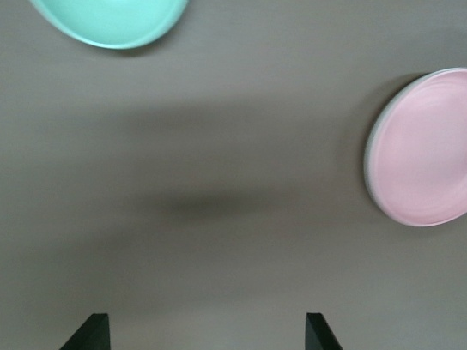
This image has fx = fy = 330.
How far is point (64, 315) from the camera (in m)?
0.44
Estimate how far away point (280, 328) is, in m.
0.50
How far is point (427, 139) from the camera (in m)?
0.42
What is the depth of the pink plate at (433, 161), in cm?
43.6
